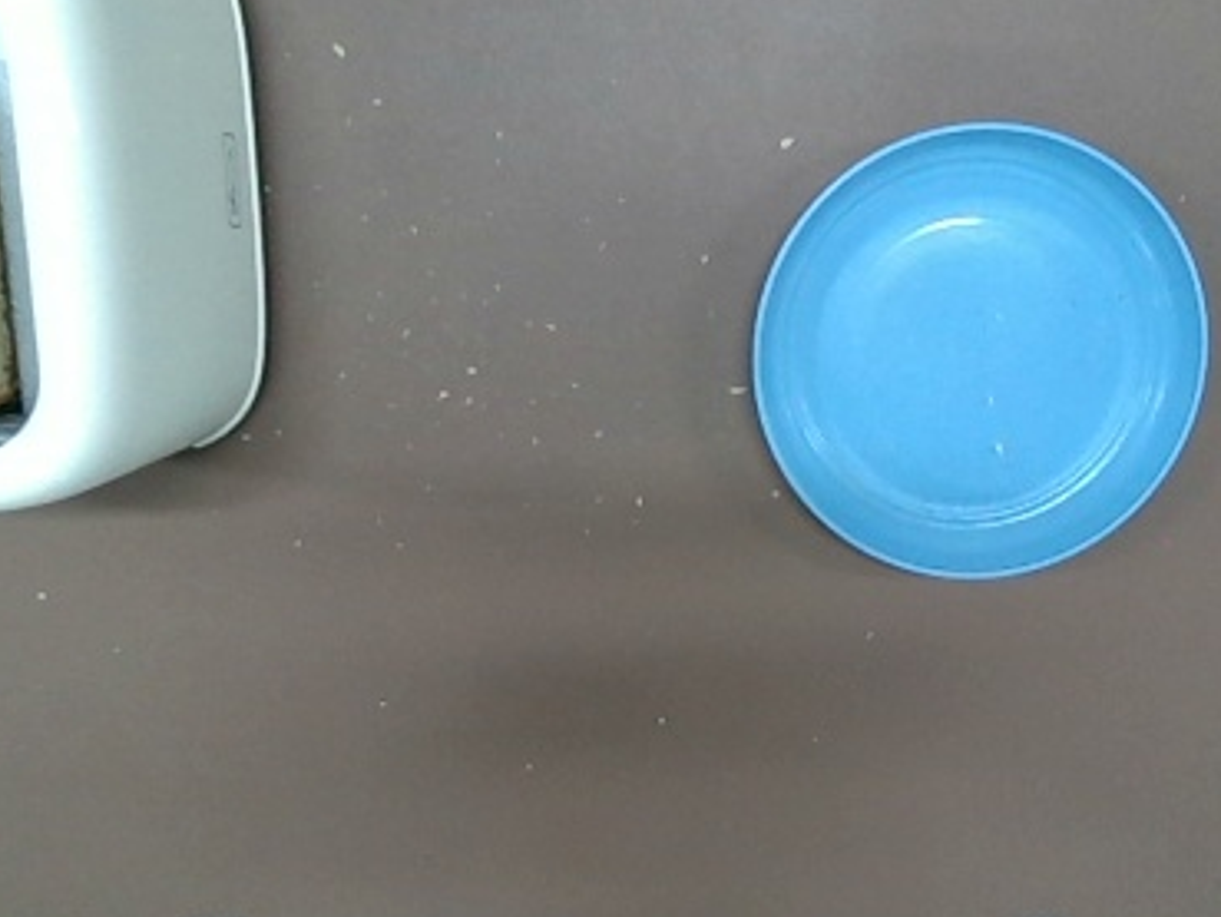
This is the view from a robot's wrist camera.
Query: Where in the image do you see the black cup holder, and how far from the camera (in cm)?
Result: I can't see the black cup holder here.
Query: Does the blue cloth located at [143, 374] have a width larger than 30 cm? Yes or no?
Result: I can't spot any blue cloth.
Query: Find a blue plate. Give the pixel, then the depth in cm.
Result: [977, 349], 57 cm
